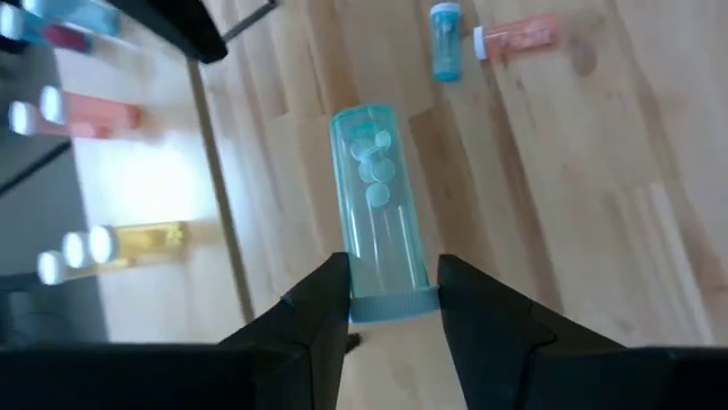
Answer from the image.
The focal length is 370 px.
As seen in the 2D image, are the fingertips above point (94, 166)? Nope.
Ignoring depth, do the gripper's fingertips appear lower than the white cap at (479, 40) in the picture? Yep.
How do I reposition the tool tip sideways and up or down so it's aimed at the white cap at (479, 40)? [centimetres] Right: 8.2 cm, up: 8.2 cm.
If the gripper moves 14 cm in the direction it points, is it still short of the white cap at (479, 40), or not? Yep.
